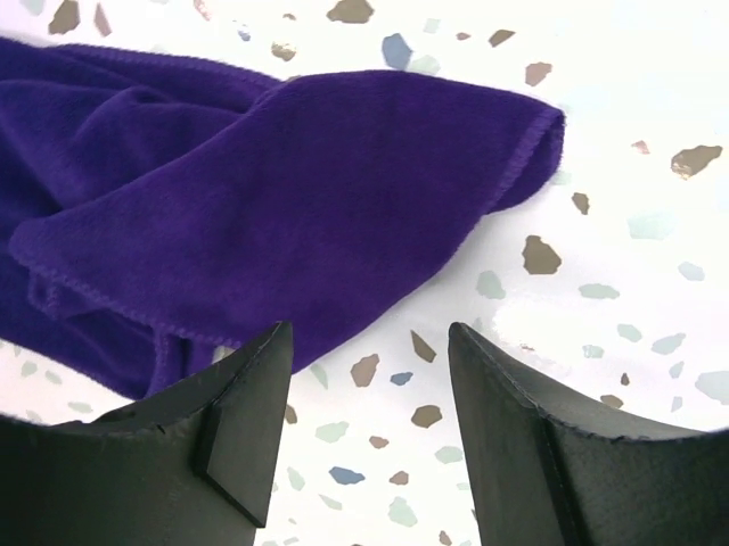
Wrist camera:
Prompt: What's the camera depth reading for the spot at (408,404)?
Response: 22.9cm

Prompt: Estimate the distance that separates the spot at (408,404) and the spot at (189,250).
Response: 12.9cm

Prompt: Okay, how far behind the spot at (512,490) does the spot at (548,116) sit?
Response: 8.7cm

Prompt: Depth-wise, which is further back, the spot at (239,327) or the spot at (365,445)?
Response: the spot at (365,445)

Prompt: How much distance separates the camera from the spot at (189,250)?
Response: 17.5cm

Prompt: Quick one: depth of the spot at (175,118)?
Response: 18.1cm

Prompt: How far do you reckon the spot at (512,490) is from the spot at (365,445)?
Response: 16.9cm

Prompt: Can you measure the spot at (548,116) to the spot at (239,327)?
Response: 15.7cm

